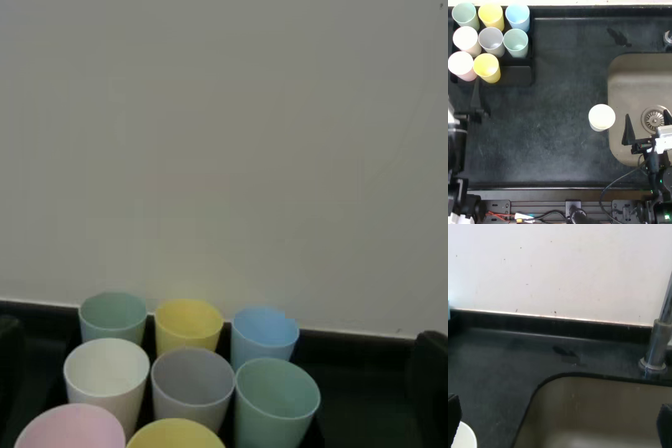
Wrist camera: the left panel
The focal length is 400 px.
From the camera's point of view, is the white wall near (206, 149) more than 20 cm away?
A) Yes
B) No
A)
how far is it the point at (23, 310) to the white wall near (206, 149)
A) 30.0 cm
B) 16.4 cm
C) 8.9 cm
A)
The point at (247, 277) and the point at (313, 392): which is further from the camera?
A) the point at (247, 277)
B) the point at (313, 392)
A)
